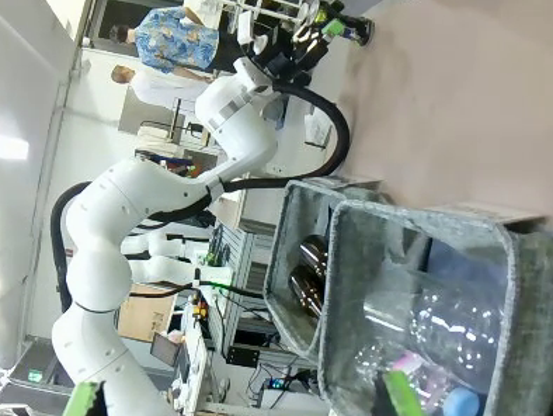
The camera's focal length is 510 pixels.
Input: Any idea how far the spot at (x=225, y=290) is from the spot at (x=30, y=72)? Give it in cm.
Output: 328
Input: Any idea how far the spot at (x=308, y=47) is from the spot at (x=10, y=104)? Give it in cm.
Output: 386
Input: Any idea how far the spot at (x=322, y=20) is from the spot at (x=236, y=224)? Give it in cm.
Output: 156
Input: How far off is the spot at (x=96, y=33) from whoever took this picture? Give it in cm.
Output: 505
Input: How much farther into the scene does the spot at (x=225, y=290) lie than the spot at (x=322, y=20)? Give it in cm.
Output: 146
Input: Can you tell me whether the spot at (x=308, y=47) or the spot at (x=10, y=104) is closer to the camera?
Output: spot at (x=308, y=47)
